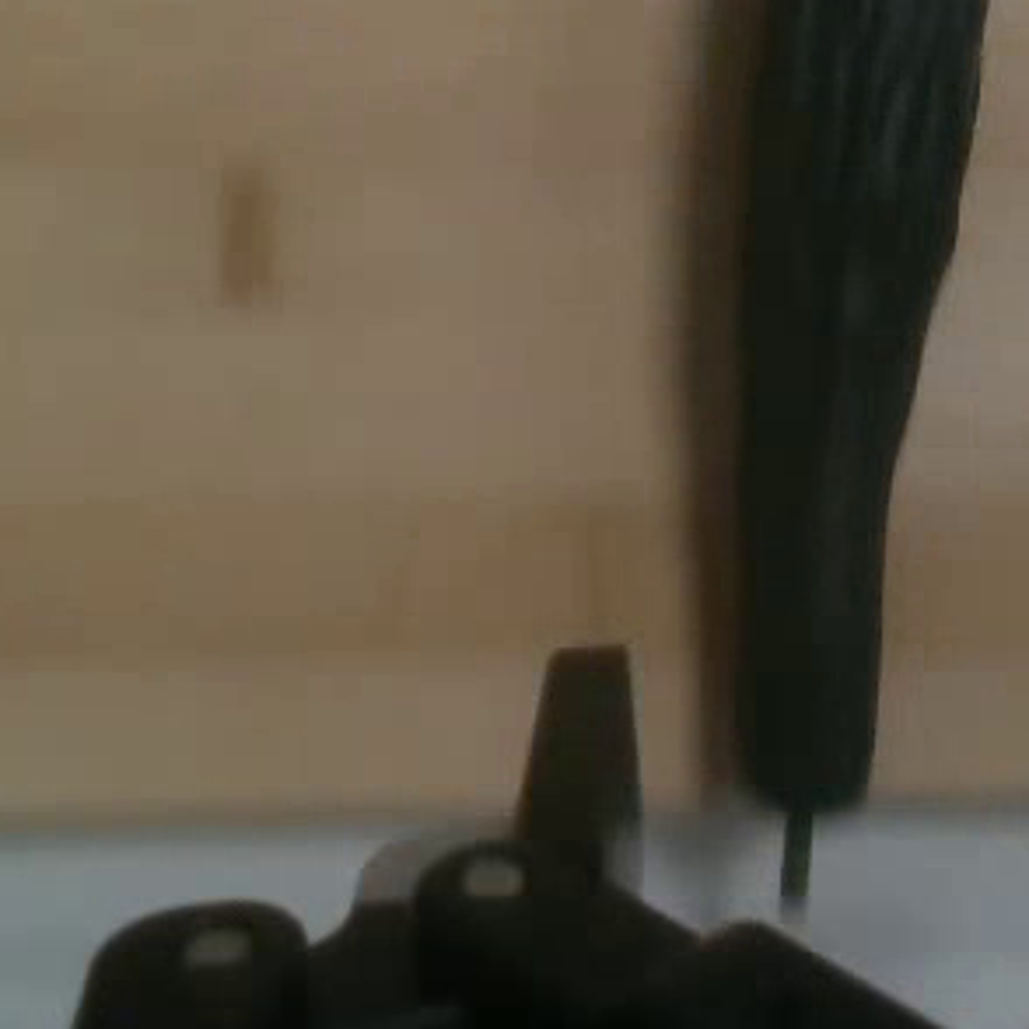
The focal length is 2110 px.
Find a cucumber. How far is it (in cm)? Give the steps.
Position in the image: (869, 166)
Opposite edges: (743, 187), (959, 201)
Span in the image = sqrt((959 - 743)^2 + (201 - 187)^2) = 216 px
Physical span: about 3.2 cm
Distance from the camera = focal length * physical span / span in the image = 2110 * 3.2 / 216 = 31.3 cm
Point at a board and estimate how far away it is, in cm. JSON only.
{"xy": [110, 197], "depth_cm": 30.9}
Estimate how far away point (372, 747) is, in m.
0.299
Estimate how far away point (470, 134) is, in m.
0.317
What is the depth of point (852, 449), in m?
0.302
